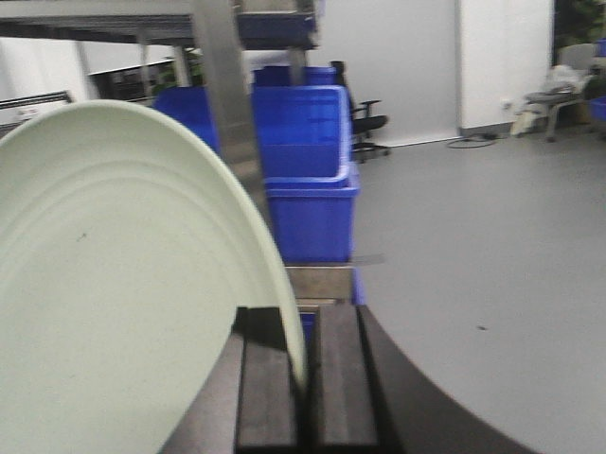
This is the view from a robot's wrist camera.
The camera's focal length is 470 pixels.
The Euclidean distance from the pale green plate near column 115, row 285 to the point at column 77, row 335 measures 0.024 meters.
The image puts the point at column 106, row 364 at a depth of 0.168 meters.
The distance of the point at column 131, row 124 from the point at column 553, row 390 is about 1.791 meters.
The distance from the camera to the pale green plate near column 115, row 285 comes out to 0.172 meters.
